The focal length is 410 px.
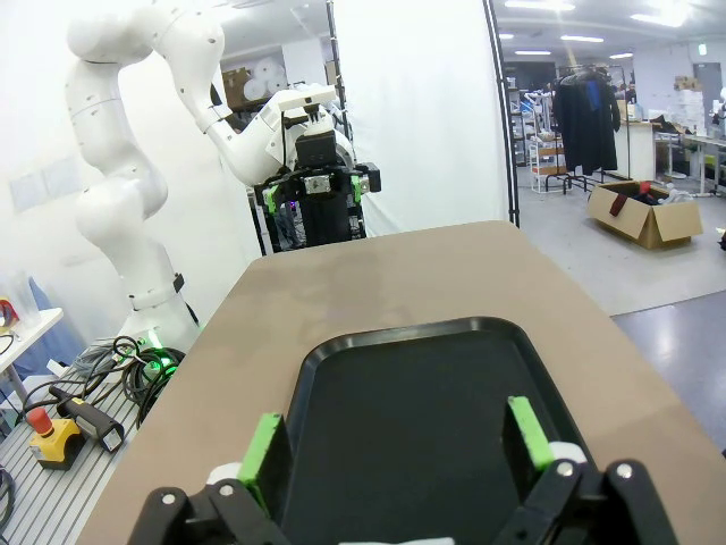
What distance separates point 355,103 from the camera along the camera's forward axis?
2.246 m

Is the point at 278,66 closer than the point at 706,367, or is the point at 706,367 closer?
the point at 706,367

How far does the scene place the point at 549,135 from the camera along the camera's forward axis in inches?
177.57

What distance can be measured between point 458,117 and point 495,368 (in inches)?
83.65

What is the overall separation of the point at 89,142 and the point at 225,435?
1.853 ft

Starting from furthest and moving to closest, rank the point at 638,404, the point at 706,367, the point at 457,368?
the point at 706,367
the point at 457,368
the point at 638,404

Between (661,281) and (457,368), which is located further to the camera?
(661,281)

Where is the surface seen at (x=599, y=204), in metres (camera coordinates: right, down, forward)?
(2.039, -0.692, 3.046)

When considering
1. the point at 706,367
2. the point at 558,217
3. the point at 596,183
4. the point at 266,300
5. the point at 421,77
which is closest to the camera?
the point at 266,300

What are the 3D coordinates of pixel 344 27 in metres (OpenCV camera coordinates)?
(-0.114, -1.543, 2.095)

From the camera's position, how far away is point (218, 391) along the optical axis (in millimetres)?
464

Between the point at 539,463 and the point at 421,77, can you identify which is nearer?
the point at 539,463

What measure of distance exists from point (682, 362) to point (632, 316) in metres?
0.477

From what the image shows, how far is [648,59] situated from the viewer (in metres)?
4.362

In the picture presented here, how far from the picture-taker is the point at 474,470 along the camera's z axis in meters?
0.303

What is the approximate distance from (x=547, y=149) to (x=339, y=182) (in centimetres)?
494.9

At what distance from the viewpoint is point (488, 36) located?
2003 mm

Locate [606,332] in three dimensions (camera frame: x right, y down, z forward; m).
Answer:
(0.299, 0.058, 0.435)

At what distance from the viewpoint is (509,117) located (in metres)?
2.186

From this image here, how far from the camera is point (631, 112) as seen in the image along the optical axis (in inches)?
176.27

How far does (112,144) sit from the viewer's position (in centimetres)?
60.2

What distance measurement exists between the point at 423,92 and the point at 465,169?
1.722ft

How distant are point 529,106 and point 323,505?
6098mm
